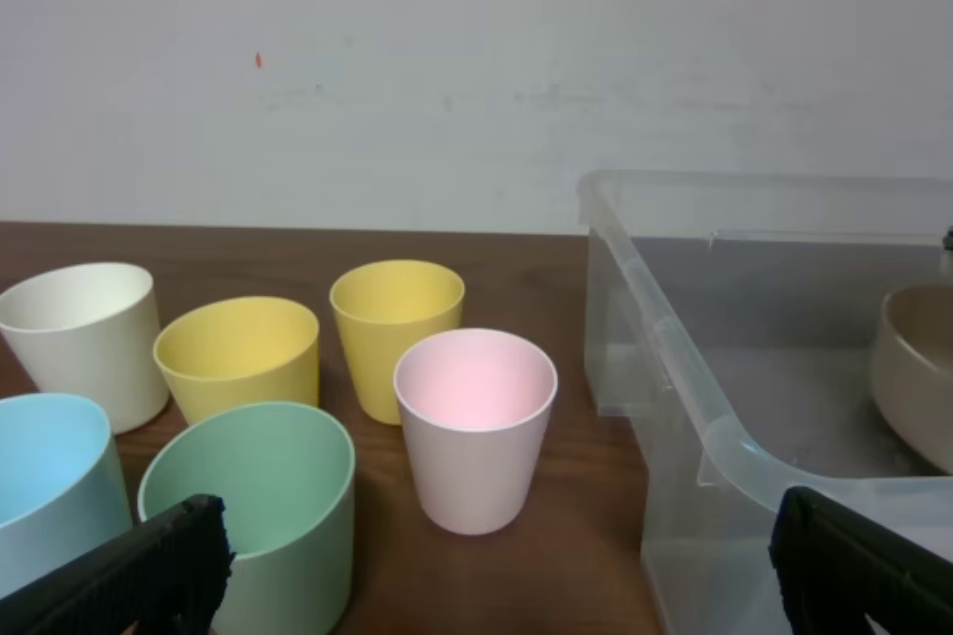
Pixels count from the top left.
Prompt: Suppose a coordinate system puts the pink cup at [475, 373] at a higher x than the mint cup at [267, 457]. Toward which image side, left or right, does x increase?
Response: right

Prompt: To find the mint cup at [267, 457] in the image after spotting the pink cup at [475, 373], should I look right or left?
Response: left

